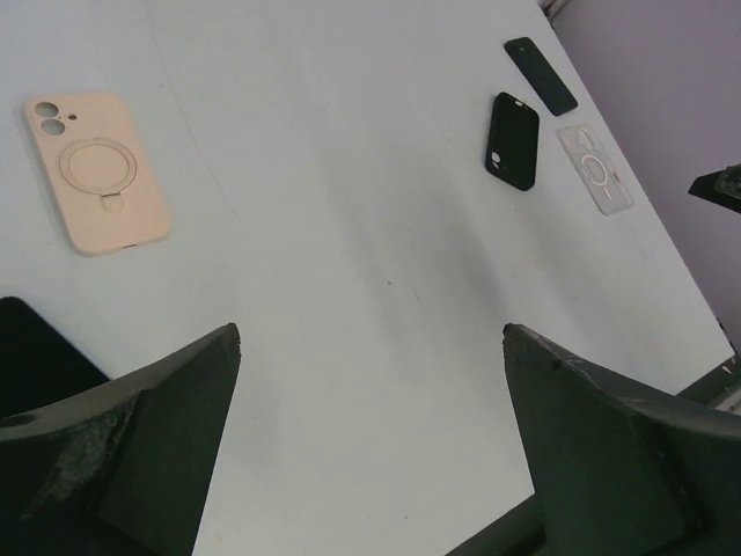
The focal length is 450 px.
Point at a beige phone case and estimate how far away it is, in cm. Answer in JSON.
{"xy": [101, 176], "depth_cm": 37.8}
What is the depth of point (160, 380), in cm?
9.8
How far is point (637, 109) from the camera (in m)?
0.777
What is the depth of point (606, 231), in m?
0.655
